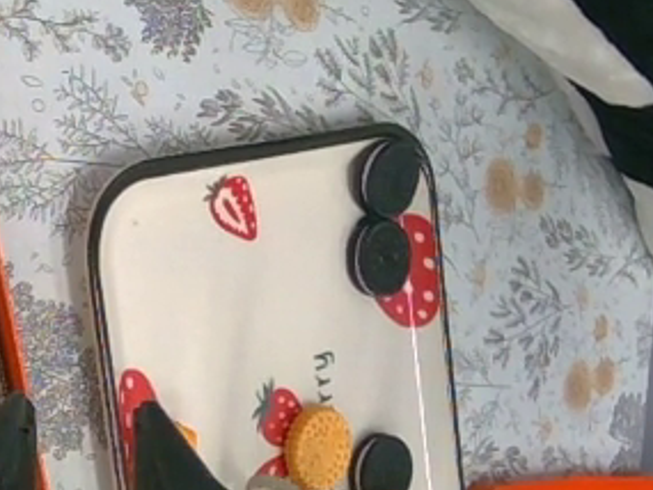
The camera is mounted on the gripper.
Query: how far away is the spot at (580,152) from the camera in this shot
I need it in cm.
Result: Approx. 80.8 cm.
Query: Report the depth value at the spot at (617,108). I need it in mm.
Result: Approx. 715 mm.
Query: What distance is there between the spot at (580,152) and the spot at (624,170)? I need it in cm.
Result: Approx. 3.6 cm.
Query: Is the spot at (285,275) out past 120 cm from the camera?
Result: No.
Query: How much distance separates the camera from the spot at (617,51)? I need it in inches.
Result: Approx. 24.1 in.
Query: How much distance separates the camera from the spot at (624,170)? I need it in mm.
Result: Approx. 813 mm.
